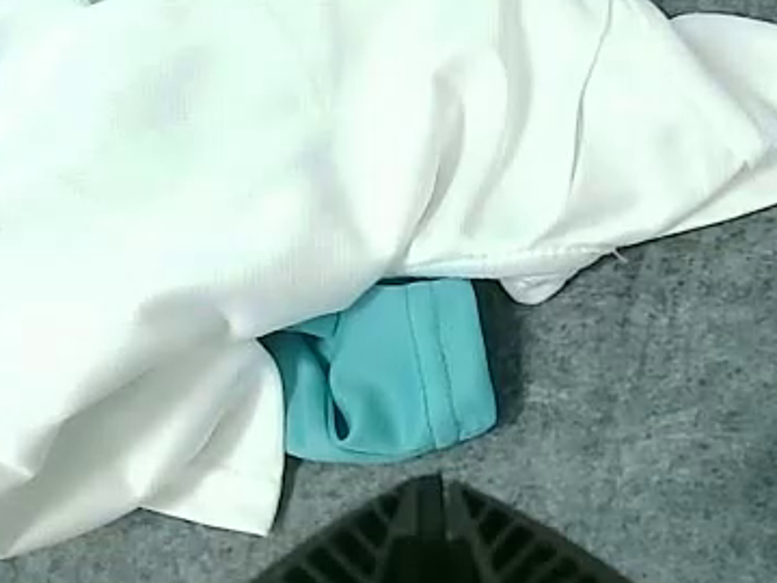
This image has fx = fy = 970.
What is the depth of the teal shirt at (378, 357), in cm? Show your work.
True size ≈ 4.4 cm
Endpoints: (364, 295), (401, 460)
Apparent size = sqrt((401 - 364)^2 + (460 - 295)^2) = 169 px
Distance from the camera = focal length * true size / apparent size = 970 * 4.4 / 169 = 25.3 cm
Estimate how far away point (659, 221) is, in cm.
25.0
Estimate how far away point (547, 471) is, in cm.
25.2
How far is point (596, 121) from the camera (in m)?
0.248
